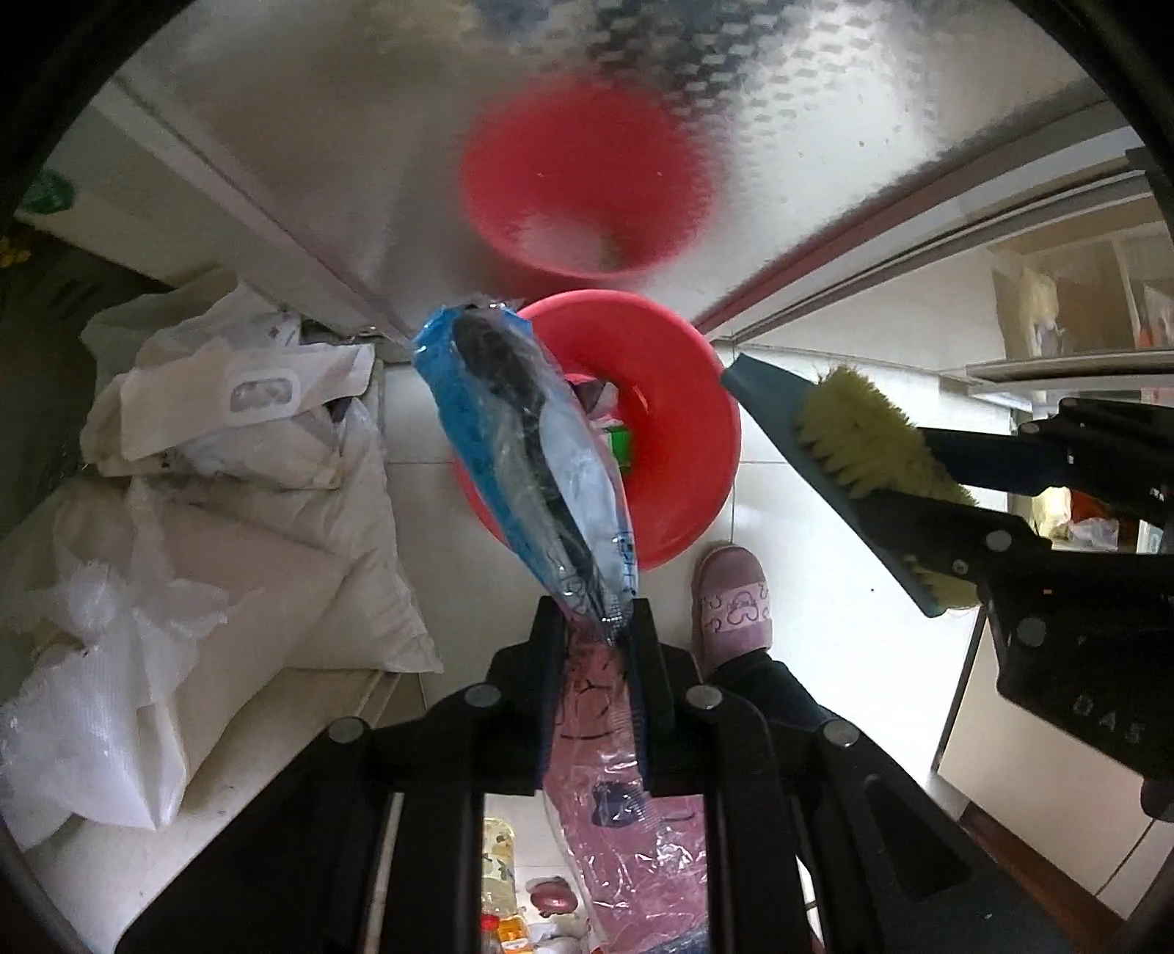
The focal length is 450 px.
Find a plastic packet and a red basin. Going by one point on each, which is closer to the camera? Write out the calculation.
Plastic packet: at (527, 448), depth ≈ 8.7 cm
Red basin: at (704, 441), depth ≈ 37.0 cm
Comparison: 8.7 < 37.0
Closer to the camera: plastic packet
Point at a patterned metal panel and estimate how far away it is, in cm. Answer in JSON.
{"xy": [587, 111], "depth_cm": 11.7}
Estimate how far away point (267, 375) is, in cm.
25.9
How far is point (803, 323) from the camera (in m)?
0.411
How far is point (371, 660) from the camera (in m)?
0.385
